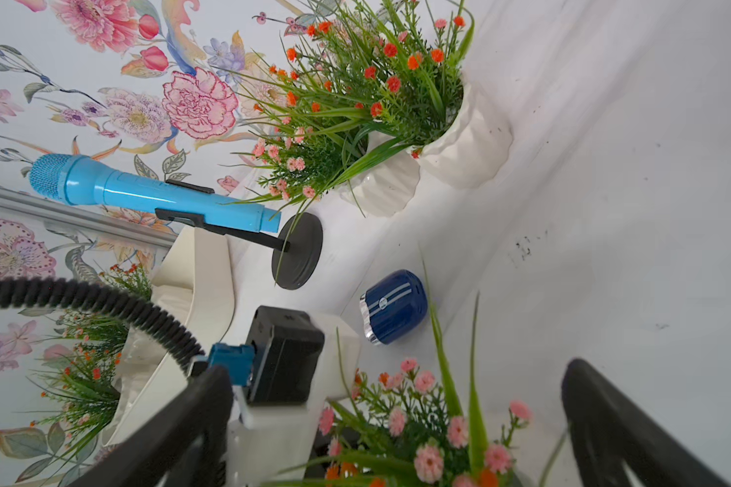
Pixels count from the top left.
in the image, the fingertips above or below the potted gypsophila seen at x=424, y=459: above
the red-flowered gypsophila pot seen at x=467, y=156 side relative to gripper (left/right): right
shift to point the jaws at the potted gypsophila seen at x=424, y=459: 0 inches to the right, then 2 inches down
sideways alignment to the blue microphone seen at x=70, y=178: 12 inches to the left
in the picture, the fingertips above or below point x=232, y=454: above
